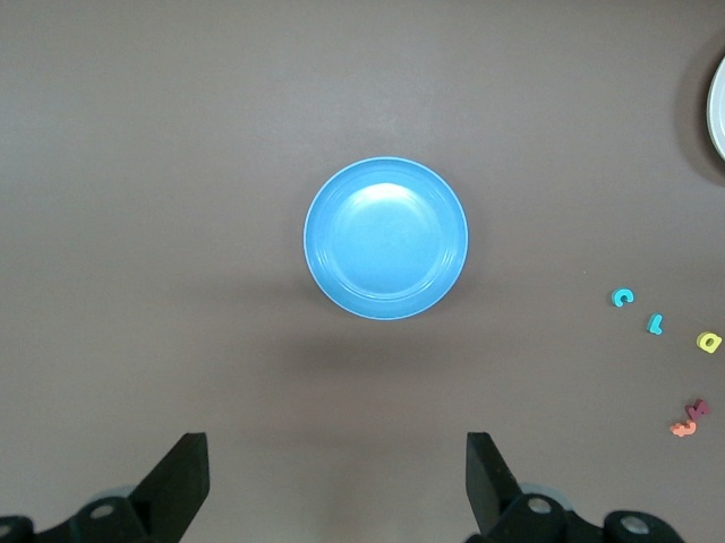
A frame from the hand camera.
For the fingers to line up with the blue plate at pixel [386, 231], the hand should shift 4 centimeters right.
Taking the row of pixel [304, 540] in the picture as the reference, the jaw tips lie above it.
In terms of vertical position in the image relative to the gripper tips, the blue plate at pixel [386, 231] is further up.
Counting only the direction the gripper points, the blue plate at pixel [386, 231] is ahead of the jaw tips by 39 centimeters.
